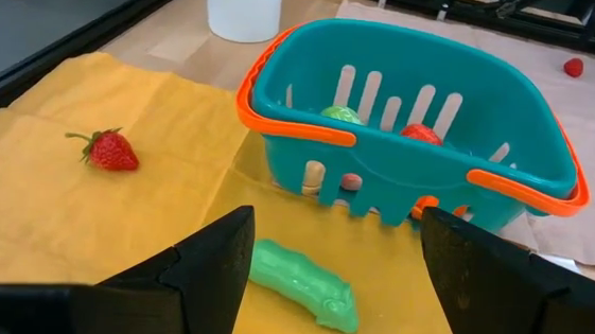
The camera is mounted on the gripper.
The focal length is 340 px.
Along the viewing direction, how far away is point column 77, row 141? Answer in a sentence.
In this image, the depth of point column 77, row 141 is roughly 30.0cm.
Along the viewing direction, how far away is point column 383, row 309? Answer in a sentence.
In this image, the depth of point column 383, row 309 is roughly 22.7cm.
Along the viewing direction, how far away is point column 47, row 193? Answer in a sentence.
In this image, the depth of point column 47, row 193 is roughly 26.3cm.
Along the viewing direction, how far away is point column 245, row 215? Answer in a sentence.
In this image, the depth of point column 245, row 215 is roughly 10.0cm.
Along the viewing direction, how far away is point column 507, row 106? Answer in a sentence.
In this image, the depth of point column 507, row 106 is roughly 28.5cm.
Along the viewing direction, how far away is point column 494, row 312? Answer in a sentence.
In this image, the depth of point column 494, row 312 is roughly 7.0cm.
